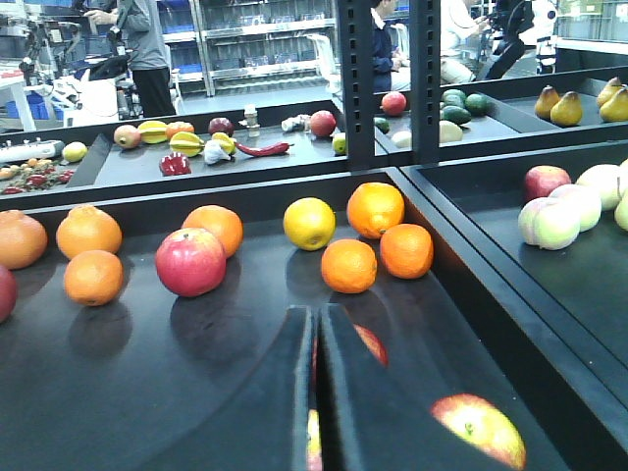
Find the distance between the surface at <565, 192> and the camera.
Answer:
76.5 cm
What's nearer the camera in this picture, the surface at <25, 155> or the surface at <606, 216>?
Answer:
the surface at <606, 216>
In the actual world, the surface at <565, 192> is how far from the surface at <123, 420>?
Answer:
69.0 cm
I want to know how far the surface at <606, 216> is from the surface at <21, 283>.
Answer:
95.5 cm
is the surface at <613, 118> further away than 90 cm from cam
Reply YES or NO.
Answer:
YES
